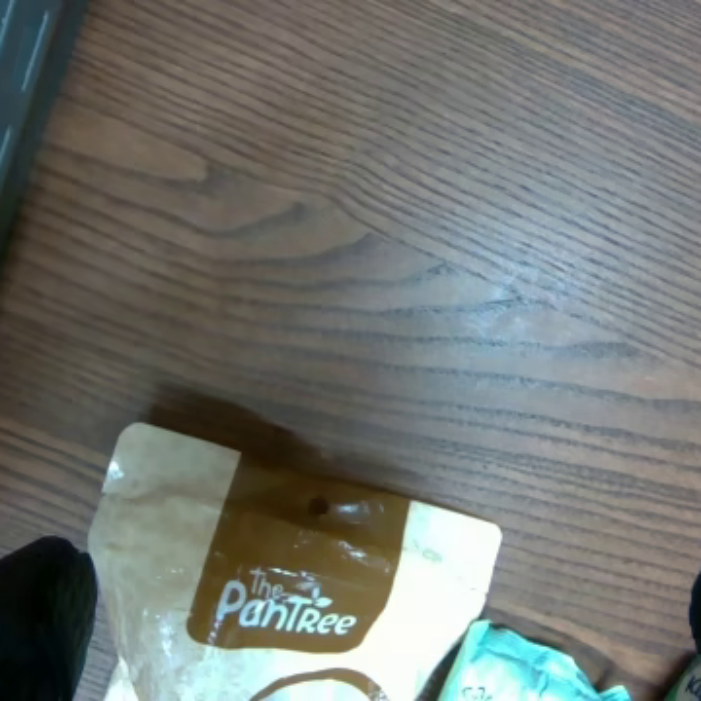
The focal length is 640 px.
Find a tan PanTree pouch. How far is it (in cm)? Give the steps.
Position in the image: (295, 583)
Endpoints: (89, 549), (449, 650)
Span in the image = sqrt((449 - 89)**2 + (650 - 549)**2) = 374 px
Physical span ~ 14.3 cm
Distance from the camera = focal length * physical span / span in the image = 640 * 14.3 / 374 = 24.5 cm
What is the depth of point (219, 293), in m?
0.25
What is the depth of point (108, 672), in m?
0.26
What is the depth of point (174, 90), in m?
0.24
